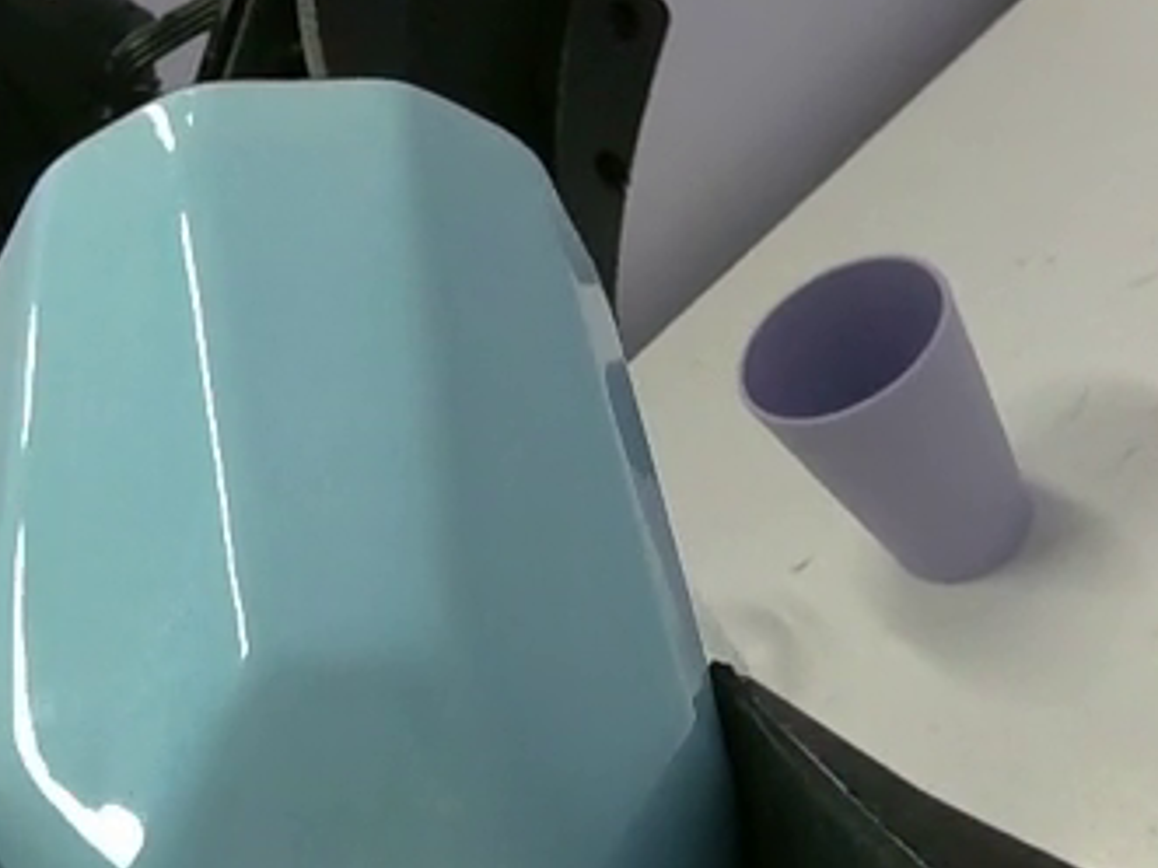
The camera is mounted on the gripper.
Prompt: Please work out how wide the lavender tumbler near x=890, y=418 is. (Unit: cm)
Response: 7.5 cm

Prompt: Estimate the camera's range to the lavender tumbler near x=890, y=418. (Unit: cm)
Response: 51.2 cm

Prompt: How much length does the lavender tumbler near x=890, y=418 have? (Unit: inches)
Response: 5.6 in

